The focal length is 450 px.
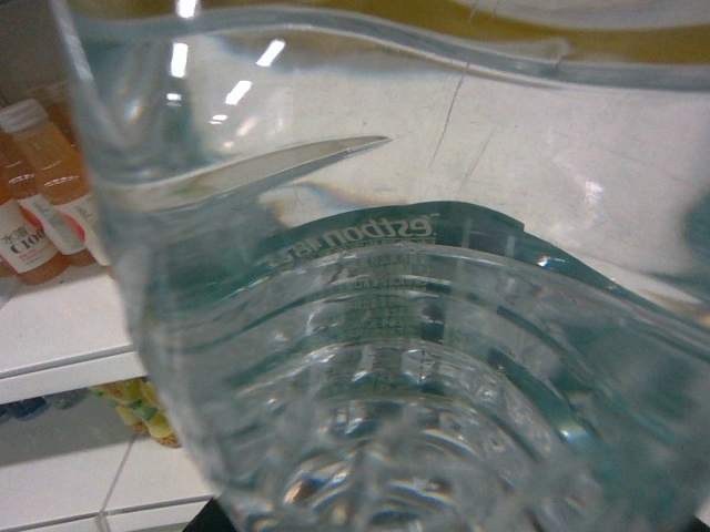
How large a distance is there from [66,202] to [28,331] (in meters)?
0.152

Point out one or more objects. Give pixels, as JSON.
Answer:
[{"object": "water bottle", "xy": [421, 334]}]

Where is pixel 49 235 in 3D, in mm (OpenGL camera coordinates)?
(-380, 51, -536)

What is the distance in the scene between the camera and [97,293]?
507 mm

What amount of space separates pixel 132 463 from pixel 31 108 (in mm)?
517

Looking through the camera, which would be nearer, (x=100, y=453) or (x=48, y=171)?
(x=48, y=171)

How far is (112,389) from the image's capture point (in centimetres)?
58.4

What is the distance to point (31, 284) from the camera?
1.839ft

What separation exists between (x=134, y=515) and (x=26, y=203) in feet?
1.439

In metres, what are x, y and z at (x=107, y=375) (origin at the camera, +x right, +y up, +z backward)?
(-0.245, -0.095, -0.426)

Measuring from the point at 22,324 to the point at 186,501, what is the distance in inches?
12.27

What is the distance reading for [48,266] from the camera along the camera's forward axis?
0.556 m

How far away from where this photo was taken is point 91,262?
565 millimetres

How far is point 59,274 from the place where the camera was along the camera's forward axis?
1.862 ft

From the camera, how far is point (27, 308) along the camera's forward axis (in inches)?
20.54

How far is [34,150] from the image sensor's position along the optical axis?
1.425 ft
